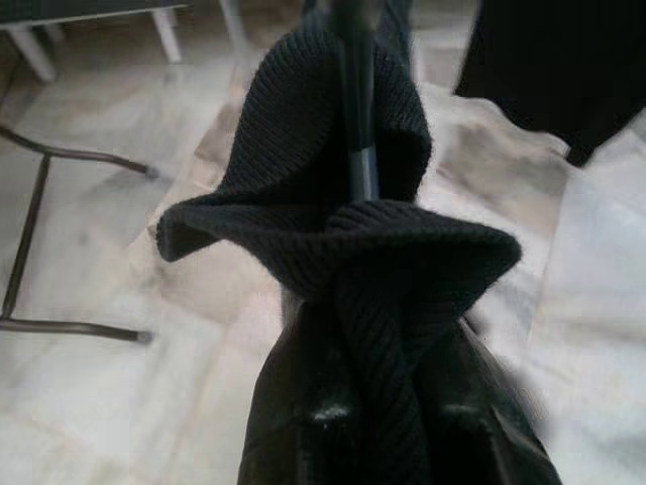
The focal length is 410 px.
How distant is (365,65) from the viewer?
7.1cm

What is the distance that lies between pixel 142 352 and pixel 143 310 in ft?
0.281

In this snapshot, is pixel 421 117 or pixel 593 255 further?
pixel 593 255

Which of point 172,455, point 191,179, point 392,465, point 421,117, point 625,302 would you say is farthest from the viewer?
point 191,179

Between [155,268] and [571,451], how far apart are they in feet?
2.828

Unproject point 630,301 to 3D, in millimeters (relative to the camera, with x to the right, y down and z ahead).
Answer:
(624, 121, 849)

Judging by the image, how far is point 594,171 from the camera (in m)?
1.035

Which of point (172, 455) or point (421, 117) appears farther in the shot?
point (172, 455)

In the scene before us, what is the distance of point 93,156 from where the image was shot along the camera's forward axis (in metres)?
0.911

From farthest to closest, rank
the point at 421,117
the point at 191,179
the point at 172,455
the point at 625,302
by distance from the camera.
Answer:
the point at 191,179, the point at 625,302, the point at 172,455, the point at 421,117

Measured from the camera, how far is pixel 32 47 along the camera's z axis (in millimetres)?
1187

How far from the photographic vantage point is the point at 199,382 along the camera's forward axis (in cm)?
76.8

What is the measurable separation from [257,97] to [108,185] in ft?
3.520

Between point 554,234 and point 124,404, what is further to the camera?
point 554,234

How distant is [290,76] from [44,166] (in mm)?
1004

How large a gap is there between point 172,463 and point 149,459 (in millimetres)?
40

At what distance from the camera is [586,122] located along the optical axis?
895 millimetres

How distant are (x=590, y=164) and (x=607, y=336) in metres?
0.469

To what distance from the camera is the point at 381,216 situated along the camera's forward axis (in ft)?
0.197

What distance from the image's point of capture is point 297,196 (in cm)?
8.6

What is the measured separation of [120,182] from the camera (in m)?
1.017

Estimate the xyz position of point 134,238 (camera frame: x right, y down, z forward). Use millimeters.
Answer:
(-438, -9, 927)

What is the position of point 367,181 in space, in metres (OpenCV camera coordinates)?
(0.008, -0.012, 0.081)
